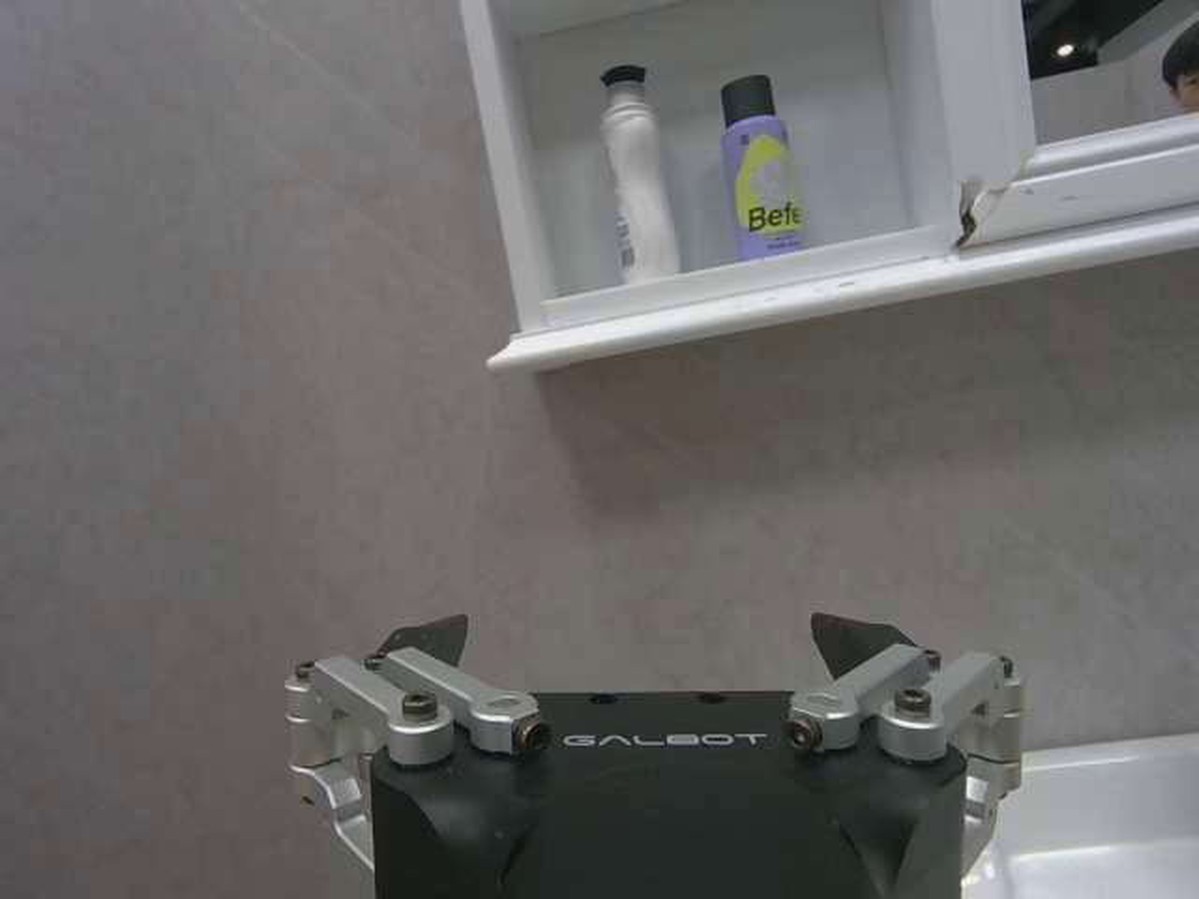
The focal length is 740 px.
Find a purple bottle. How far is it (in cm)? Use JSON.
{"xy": [759, 167], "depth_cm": 48.8}
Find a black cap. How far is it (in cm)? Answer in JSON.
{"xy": [746, 98], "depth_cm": 48.7}
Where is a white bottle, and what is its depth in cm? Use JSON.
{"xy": [647, 244], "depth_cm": 50.5}
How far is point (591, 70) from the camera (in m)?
0.559
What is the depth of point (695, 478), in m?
0.596
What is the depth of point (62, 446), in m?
0.660
